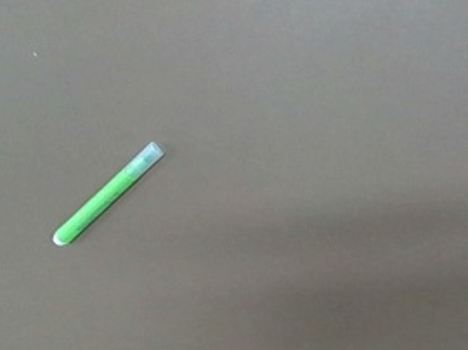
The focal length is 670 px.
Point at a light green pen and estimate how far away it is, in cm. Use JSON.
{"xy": [129, 175], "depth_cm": 60.5}
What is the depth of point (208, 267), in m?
0.614
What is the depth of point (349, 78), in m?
0.584
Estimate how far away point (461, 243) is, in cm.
58.8
